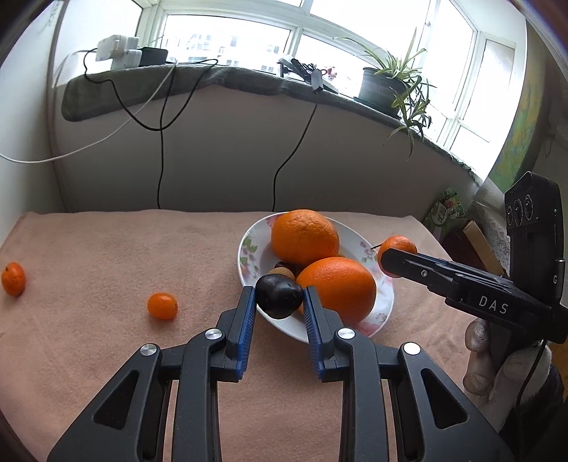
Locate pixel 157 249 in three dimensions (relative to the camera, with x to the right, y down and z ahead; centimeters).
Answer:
(-13.8, 1.5, 21.9)

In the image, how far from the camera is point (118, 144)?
11.36 inches

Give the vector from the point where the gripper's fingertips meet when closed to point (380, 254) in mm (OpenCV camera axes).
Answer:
(83, -19, 36)

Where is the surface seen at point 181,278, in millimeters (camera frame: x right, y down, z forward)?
(-101, 43, 204)

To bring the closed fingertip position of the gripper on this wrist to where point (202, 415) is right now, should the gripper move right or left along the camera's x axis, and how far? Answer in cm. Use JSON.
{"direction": "left", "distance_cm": 2.0}

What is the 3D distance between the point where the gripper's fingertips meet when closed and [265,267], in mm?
96

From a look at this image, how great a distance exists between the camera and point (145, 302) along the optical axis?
172mm

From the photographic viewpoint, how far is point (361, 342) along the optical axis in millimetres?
72

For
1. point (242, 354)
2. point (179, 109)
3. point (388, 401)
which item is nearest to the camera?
point (242, 354)

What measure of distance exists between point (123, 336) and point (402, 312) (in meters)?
0.311

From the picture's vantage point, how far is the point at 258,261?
0.734 feet

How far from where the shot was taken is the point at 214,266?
225 millimetres

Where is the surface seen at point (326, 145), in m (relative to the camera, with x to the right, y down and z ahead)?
(0.099, -0.193, 0.429)

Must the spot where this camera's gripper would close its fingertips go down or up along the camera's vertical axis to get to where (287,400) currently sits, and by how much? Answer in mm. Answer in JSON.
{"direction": "down", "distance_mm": 98}

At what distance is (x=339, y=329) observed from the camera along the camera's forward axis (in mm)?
81

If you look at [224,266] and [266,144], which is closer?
[224,266]

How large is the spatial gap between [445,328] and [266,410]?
0.859 feet

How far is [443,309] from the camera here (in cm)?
25.3

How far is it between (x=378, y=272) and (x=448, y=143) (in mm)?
2086

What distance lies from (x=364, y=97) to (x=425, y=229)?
0.375 m

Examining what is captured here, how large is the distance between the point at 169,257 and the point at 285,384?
0.173 m

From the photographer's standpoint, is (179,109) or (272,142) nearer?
(179,109)

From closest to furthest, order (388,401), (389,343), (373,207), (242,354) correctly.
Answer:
(242,354) → (388,401) → (389,343) → (373,207)

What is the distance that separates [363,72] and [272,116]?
0.357m

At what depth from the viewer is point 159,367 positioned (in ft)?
0.197

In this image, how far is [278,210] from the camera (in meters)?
0.504

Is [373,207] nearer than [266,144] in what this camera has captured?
No
